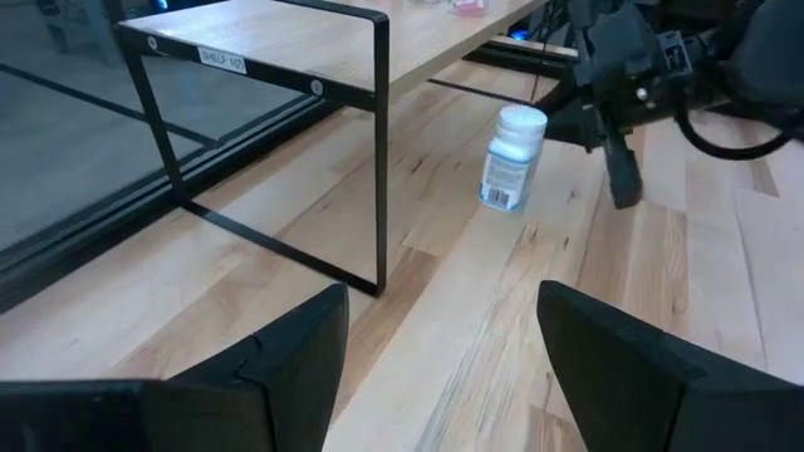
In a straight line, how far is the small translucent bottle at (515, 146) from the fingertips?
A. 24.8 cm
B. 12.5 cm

A

